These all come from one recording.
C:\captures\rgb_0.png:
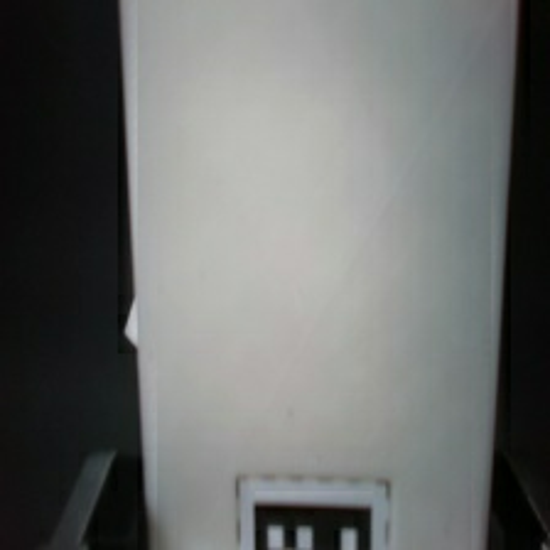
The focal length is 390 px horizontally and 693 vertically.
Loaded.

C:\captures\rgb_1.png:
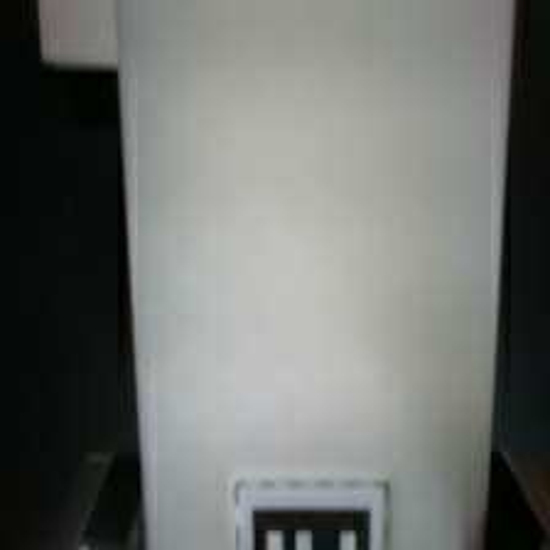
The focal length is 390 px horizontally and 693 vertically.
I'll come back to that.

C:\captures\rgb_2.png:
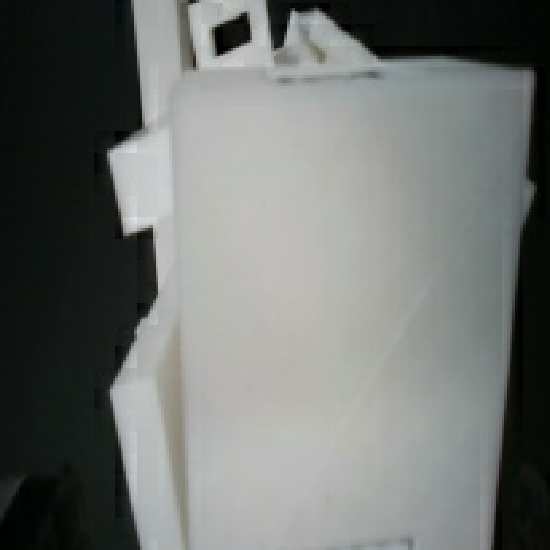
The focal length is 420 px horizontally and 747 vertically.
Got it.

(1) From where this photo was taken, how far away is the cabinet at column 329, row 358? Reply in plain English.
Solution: The camera is 7.6 cm from the cabinet at column 329, row 358.
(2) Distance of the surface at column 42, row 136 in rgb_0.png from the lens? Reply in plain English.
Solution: 24.1 cm from the camera.
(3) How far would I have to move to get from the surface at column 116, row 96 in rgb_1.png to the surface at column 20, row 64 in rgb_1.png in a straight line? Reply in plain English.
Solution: The distance is about 4.7 cm.
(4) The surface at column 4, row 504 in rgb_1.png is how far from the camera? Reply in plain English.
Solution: Estimated at 22.1 cm.
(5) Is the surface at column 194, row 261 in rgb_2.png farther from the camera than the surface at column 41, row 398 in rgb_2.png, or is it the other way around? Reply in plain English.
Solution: The surface at column 41, row 398 in rgb_2.png sits farther back.
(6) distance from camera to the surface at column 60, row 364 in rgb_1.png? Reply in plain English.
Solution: Around 22.0 cm.
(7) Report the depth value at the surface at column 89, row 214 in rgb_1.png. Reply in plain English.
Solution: I'd say 21.5 cm.
